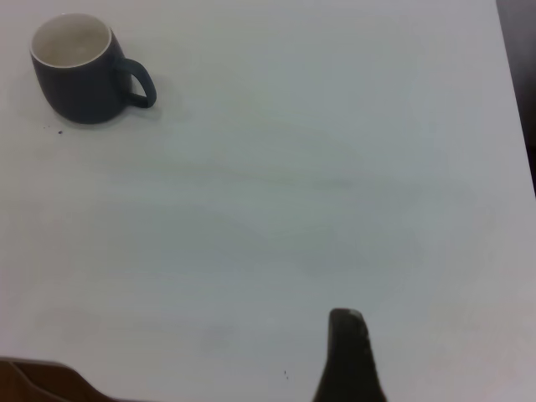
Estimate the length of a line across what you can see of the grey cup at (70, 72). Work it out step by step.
Actual span ≈ 8.9 cm
Edges: (39, 83), (123, 55)
Span in pixels = √((123 − 39)² + (83 − 55)²) = 89 px
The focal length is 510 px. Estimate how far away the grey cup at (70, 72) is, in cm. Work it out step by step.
Depth = focal length × actual span ÷ span in pixels = 510 × 8.9 ÷ 89 = 51.0 cm
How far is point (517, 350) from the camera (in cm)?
46.5
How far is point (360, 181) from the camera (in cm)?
54.8
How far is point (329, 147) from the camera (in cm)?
56.9
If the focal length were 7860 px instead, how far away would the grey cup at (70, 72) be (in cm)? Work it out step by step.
Depth = focal length × actual span ÷ span in pixels = 7860 × 8.9 ÷ 89 = 786.0 cm
